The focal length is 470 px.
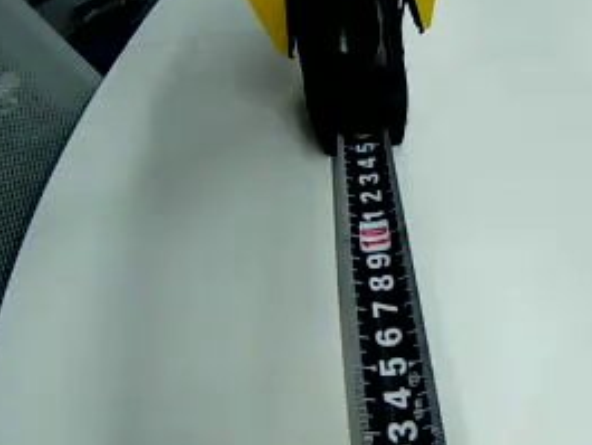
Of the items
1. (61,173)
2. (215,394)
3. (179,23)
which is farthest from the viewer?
(179,23)

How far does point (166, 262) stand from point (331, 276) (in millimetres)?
75

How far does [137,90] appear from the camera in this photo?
0.32 m

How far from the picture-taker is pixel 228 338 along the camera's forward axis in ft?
0.55

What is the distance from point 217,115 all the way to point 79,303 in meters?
0.13

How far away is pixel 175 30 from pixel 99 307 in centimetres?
27.0

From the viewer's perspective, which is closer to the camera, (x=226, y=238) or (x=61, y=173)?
(x=226, y=238)

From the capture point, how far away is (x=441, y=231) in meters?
0.17

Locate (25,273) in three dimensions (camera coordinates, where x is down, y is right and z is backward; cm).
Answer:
(2.3, -14.9, -22.4)

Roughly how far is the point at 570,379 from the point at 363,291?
0.07 m

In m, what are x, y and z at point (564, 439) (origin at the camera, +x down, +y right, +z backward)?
(0.064, 0.076, -0.111)

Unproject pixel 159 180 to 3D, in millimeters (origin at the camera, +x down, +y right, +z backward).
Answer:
(-22, -72, -238)

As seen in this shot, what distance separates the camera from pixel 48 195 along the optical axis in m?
0.26

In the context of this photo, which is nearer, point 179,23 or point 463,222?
point 463,222

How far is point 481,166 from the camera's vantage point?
18.9 cm

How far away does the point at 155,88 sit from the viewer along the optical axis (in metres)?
0.31

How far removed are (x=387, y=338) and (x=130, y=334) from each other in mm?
106

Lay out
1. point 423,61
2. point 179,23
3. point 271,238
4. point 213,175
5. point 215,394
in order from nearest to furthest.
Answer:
1. point 215,394
2. point 271,238
3. point 213,175
4. point 423,61
5. point 179,23

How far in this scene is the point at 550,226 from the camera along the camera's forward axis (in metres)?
0.16

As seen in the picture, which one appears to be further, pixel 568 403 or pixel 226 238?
pixel 226 238

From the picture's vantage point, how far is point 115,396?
163 millimetres

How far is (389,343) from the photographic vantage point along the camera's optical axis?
13.5 centimetres

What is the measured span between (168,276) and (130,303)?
0.067 ft
